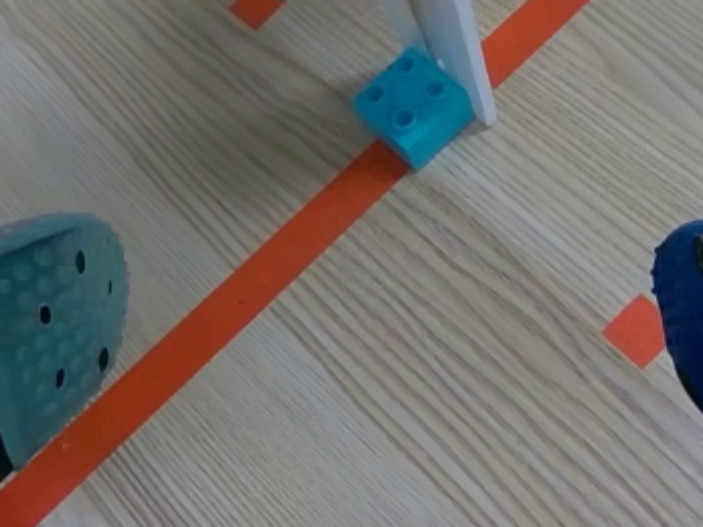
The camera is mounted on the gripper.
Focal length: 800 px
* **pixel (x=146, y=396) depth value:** 30.7 centimeters
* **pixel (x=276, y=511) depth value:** 27.9 centimeters
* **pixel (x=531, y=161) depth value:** 30.0 centimeters
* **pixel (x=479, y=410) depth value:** 27.3 centimeters
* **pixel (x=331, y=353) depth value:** 29.4 centimeters
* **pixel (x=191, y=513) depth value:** 28.7 centimeters
